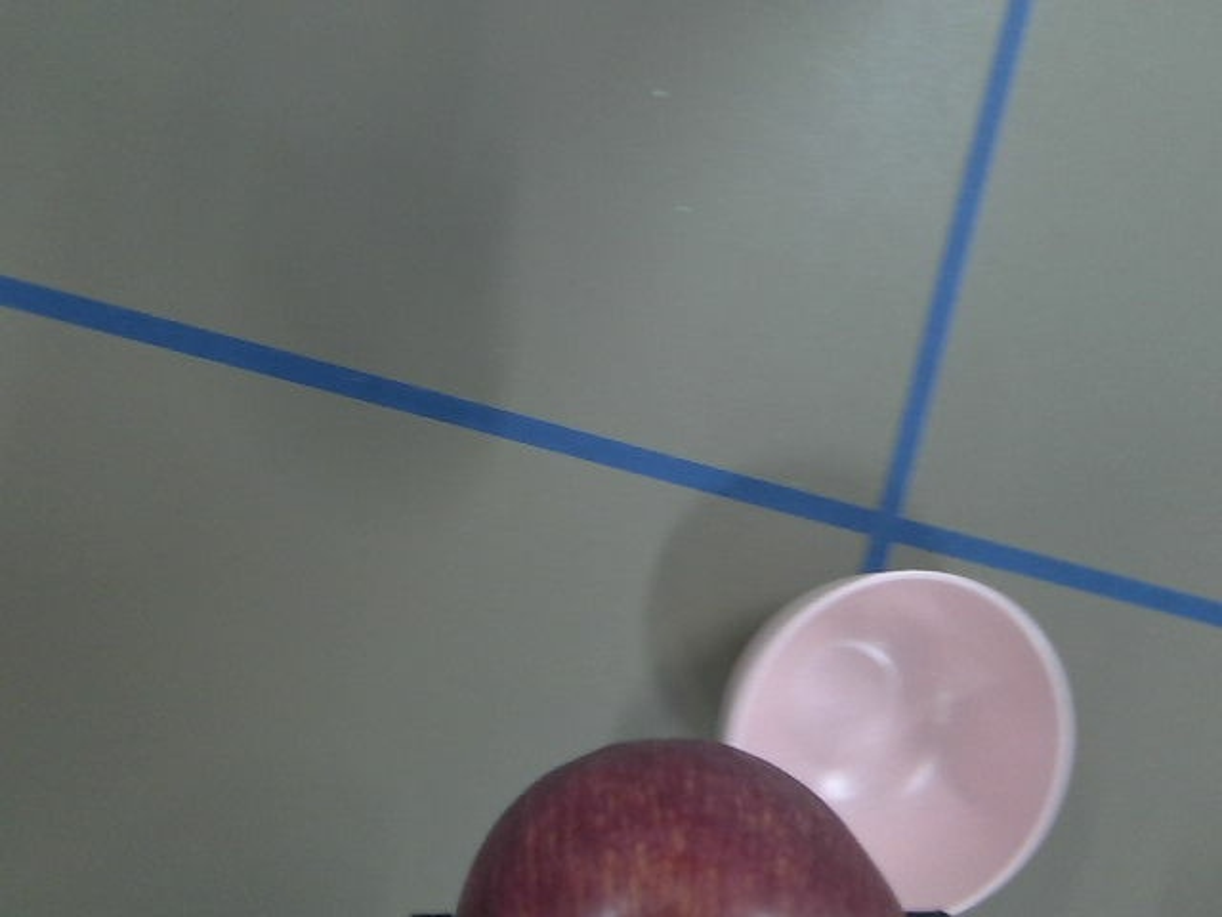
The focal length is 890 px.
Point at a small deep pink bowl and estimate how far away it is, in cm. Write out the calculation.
Position in the image: (905, 692)
Edge pixels: (794, 602), (1045, 834)
Size in the image = √((1045 - 794)² + (834 - 602)²) = 342 px
Real size ≈ 12.3 cm
Distance = focal length · real size / size in the image = 890 · 12.3 / 342 = 32.0 cm
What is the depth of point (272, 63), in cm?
31.7
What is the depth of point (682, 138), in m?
0.337
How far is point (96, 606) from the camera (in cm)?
31.6
